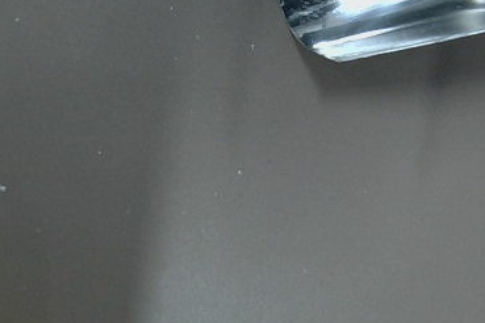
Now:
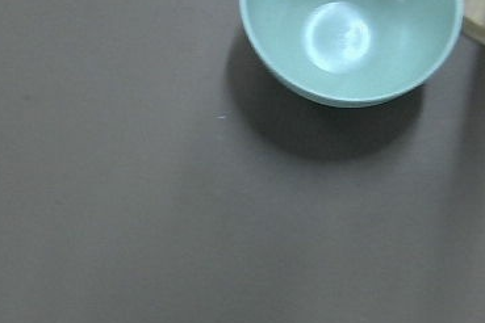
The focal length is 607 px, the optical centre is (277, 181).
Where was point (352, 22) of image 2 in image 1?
out of view
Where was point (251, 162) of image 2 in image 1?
out of view
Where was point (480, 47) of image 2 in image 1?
out of view
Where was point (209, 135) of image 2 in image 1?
out of view
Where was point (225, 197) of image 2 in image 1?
out of view
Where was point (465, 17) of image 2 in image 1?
out of view
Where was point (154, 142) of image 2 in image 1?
out of view
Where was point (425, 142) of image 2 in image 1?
out of view
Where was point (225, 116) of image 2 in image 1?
out of view
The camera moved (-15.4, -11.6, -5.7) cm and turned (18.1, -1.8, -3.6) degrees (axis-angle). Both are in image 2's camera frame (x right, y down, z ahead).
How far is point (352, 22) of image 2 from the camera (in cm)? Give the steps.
Match in image 1: out of view, so can't triangulate
Estimated depth: about 41.2 cm
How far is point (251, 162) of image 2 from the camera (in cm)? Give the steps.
Match in image 1: out of view, so can't triangulate
Estimated depth: about 40.0 cm
